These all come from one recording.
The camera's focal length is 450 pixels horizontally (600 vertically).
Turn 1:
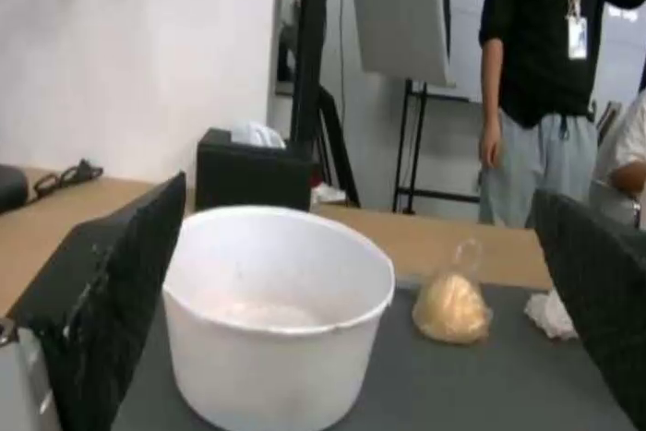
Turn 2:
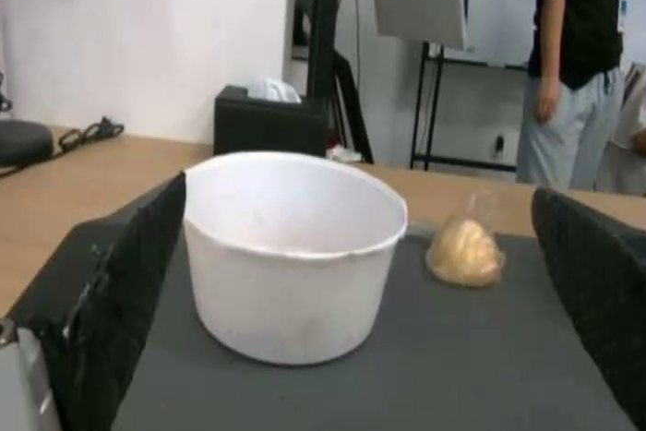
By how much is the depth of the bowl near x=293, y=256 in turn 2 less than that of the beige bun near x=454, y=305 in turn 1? 182 mm
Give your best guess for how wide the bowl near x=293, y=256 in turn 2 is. Approx. 178 mm
